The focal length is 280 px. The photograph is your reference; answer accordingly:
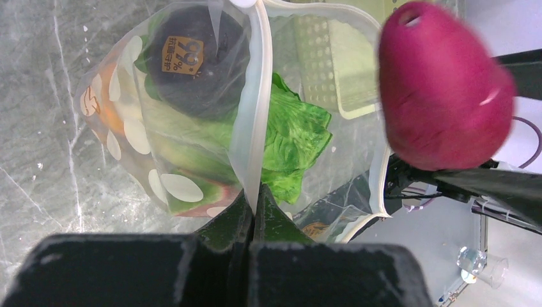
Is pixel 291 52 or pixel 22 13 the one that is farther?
pixel 291 52

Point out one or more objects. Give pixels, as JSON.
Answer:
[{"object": "zipper strip", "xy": [249, 128]}]

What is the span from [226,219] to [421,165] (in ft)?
0.273

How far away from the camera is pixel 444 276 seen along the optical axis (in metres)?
0.770

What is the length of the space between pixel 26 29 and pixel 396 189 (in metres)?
0.602

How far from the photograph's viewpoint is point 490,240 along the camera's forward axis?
89.2cm

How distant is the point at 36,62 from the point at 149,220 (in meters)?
0.200

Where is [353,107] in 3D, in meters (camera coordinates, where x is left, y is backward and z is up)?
(-0.113, -0.377, 0.066)

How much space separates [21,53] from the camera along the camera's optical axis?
25.3cm

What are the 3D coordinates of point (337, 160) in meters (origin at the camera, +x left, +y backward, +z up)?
(-0.116, -0.477, -0.010)

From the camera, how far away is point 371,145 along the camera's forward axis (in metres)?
0.513

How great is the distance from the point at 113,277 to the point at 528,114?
33.66 inches

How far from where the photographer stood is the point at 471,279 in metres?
0.806

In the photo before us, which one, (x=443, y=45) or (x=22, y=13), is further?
(x=22, y=13)

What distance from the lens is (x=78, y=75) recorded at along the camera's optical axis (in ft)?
0.908

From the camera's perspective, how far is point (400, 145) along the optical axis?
0.109 meters

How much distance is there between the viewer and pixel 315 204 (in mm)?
470

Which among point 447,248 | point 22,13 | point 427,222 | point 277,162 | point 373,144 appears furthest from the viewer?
point 447,248
